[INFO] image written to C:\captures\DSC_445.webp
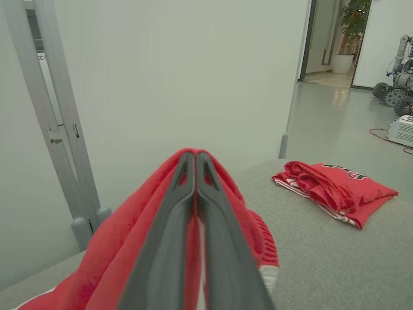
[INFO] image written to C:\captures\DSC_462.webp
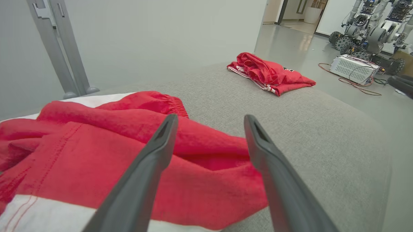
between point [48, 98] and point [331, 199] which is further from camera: Point [48, 98].
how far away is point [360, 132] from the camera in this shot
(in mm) 341mm.
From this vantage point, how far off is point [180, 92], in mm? 369mm.
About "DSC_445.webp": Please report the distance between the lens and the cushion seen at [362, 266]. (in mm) 322mm.
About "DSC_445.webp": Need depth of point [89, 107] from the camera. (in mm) 476mm.
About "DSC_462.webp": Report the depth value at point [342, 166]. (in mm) 262mm.
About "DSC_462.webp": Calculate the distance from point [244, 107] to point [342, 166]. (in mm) 188mm.
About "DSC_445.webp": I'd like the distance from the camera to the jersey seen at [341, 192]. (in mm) 425mm.
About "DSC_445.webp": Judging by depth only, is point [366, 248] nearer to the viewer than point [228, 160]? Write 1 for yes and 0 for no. 1
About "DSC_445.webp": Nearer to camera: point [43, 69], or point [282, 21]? Point [43, 69].
